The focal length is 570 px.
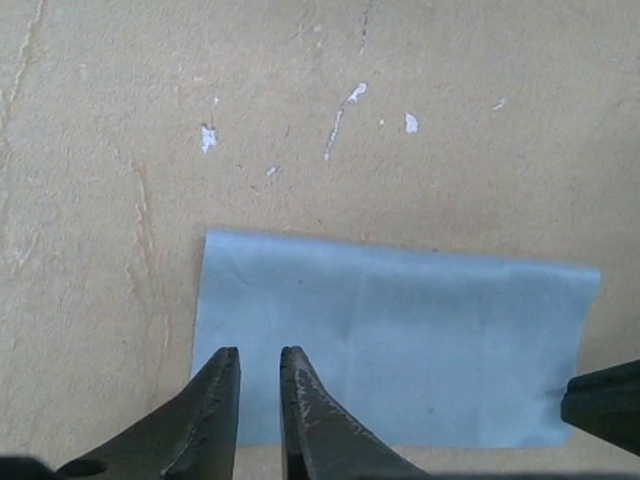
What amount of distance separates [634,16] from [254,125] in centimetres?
16.4

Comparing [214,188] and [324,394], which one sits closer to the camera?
[324,394]

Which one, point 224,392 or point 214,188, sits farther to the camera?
point 214,188

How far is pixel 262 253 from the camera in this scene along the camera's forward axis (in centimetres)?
18.4

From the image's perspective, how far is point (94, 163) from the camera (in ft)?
0.561

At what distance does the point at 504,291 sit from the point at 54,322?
0.499ft

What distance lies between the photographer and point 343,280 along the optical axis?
19.2 cm

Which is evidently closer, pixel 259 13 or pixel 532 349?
pixel 259 13

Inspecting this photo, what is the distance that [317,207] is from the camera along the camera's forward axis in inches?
7.52

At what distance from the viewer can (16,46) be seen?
16.7 centimetres

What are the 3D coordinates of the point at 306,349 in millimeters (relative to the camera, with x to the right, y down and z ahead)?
(-4, 36, 186)

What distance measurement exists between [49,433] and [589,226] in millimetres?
203

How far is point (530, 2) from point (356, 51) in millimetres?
75

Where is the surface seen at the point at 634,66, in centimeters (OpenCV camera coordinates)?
(12.5, -6.9, 23.5)

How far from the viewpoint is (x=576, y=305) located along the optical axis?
0.218 m

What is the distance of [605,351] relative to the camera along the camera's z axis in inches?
8.72

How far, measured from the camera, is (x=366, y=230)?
19.6cm

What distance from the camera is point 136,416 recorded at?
0.169 metres

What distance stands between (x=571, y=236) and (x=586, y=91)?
0.057m

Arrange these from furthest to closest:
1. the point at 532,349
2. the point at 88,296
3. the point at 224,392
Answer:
the point at 532,349, the point at 88,296, the point at 224,392

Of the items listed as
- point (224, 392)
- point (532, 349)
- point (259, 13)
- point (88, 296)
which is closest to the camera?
point (224, 392)

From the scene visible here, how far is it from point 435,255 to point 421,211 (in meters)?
0.016

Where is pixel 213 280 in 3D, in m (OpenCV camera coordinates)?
(-0.034, 0.013, 0.179)
